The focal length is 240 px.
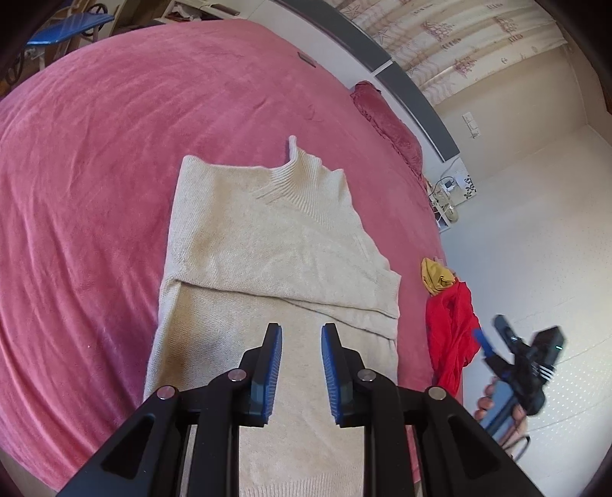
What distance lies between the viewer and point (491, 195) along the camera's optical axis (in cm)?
146.5

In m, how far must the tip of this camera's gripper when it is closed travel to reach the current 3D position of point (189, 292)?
0.148

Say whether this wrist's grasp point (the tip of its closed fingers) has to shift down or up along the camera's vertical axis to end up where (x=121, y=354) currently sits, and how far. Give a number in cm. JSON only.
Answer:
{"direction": "down", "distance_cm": 4.9}

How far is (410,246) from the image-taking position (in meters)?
0.705

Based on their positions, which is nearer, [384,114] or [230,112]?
[230,112]

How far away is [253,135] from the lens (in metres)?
0.389

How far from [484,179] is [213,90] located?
7.331 feet

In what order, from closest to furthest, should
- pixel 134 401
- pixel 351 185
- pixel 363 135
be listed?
pixel 134 401 → pixel 351 185 → pixel 363 135

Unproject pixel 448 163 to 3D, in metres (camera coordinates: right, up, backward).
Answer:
(1.186, 0.822, -1.499)

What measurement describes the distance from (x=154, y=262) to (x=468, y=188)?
7.258ft

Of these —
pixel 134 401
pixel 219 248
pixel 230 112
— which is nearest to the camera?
pixel 134 401

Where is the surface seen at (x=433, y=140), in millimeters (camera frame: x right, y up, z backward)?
(996, 949, -1390)

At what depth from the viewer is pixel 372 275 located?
0.442 m

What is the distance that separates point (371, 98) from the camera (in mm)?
1130

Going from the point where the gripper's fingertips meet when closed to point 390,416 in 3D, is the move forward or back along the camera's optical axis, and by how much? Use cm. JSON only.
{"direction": "back", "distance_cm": 7.4}

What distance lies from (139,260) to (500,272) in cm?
187.6

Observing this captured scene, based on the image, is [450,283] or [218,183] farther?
[450,283]

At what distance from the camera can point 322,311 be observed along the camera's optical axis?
13.18 inches

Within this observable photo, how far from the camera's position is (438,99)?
3.831 ft

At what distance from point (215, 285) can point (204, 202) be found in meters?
0.098

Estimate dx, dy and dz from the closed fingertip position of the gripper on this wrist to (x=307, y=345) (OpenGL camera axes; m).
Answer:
(0.009, -0.071, -0.175)

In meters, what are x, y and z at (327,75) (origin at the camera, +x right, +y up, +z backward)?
(0.143, 1.057, -0.986)

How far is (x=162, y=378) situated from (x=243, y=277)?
0.141m

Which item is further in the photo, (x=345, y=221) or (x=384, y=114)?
(x=384, y=114)

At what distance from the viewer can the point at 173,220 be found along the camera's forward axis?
0.234 metres

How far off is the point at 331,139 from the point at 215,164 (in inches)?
16.53

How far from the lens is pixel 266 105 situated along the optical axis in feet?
1.511
